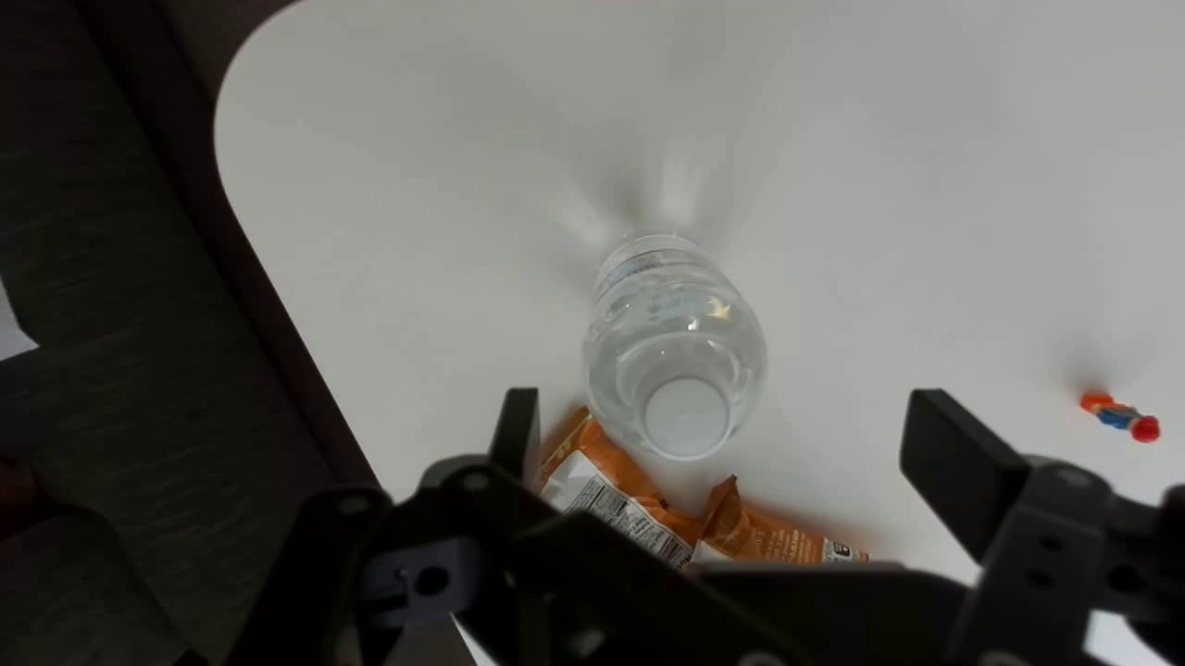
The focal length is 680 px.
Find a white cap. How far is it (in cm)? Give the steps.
Pixel: (685, 413)
Edge pixels: (643, 419), (729, 419)
Size in the image = 729 − 643 = 86 px
Actual size ≈ 2.3 cm
Distance = focal length × actual size / size in the image = 680 × 2.3 / 86 = 18.2 cm
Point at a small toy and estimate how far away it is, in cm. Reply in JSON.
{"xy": [1116, 414], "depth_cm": 36.3}
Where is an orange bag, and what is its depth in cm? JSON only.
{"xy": [594, 479], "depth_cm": 38.1}
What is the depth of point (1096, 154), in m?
0.344
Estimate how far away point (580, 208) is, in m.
0.363
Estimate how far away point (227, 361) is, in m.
0.796
